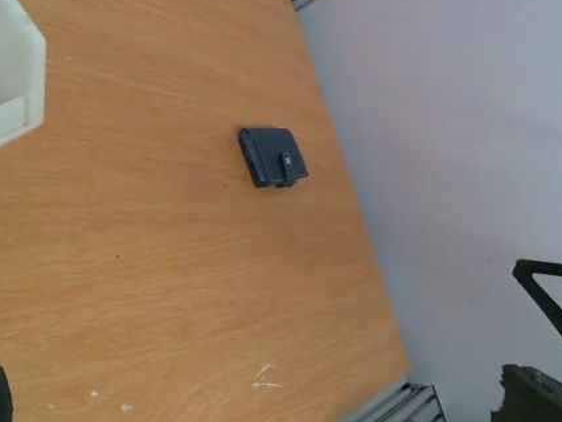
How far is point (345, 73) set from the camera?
93.6 centimetres

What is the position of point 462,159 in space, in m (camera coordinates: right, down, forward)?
(0.281, -0.080, 0.823)

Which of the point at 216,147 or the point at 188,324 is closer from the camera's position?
the point at 188,324

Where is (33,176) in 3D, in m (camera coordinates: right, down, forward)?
(-0.185, -0.026, 0.375)

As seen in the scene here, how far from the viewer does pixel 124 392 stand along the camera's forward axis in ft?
1.241

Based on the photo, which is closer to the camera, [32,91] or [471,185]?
[32,91]

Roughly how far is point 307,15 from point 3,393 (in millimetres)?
987

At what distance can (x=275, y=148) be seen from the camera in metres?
0.655

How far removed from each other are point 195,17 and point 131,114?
0.221 meters

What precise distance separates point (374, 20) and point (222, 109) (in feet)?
1.392

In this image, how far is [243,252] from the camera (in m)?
0.558

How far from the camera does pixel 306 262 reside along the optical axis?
661 millimetres

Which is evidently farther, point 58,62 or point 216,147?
point 216,147

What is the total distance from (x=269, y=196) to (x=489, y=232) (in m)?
0.368

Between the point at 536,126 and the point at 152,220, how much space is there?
0.589 metres

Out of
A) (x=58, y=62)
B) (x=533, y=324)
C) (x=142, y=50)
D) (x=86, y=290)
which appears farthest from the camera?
(x=533, y=324)

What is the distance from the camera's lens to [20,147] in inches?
14.74

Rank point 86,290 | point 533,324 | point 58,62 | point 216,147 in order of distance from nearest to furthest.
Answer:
point 86,290 < point 58,62 < point 216,147 < point 533,324

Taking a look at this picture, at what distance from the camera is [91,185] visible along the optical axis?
418 mm

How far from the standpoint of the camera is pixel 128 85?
1.636ft

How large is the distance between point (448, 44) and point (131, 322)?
68.2 cm

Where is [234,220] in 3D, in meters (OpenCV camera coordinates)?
(-0.051, 0.010, 0.564)

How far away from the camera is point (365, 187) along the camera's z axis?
2.974 feet
